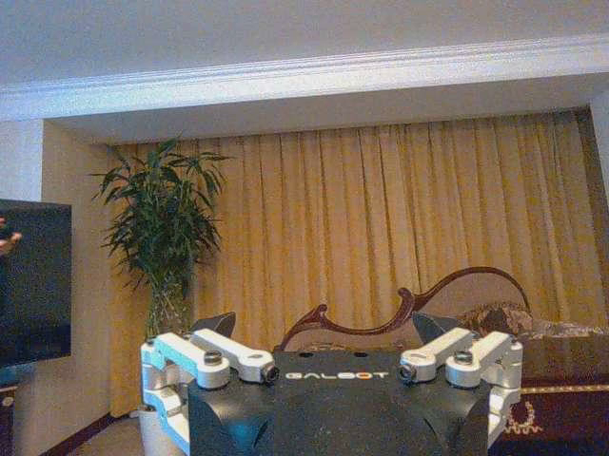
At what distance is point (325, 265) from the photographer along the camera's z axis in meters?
3.10

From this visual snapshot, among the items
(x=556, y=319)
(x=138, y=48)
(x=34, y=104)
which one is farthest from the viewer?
(x=556, y=319)

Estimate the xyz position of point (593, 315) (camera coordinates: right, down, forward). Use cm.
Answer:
(228.2, 66.0, 295.2)

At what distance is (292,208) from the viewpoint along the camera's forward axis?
10.406ft

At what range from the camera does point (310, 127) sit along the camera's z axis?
10.192ft

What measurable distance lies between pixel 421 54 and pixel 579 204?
190.1 cm

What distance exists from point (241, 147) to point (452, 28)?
184.4 cm

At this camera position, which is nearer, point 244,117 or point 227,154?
point 244,117

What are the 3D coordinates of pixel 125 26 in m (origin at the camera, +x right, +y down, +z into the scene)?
(-0.982, -1.125, 2.015)

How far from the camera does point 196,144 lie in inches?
129.60

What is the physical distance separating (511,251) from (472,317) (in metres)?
1.14

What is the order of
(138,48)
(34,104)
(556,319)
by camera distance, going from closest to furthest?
1. (138,48)
2. (34,104)
3. (556,319)

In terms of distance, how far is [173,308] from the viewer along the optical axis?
2425 millimetres

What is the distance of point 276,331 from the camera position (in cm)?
307.1

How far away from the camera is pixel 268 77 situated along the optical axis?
2.47m

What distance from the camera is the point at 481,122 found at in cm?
321.2

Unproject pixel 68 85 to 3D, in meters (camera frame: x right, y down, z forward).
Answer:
(-1.621, -1.010, 2.528)

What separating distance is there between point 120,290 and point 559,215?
369.6 cm

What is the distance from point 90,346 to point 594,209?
4.17m

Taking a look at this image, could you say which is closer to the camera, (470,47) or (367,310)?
(470,47)

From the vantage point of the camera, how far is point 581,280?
3.00m

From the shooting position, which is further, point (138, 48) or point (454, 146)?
point (454, 146)

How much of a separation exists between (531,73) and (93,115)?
2.91 meters
